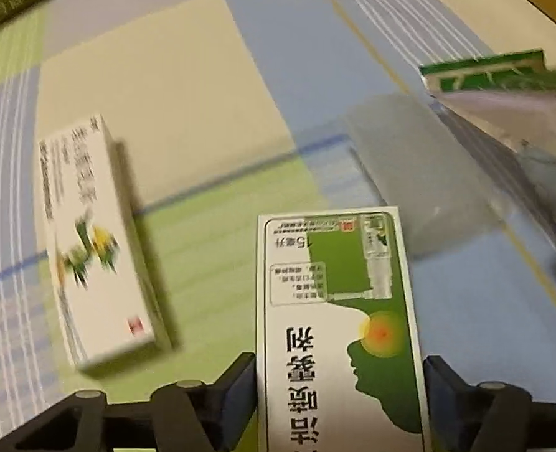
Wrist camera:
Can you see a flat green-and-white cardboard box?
yes

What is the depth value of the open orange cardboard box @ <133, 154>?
not found

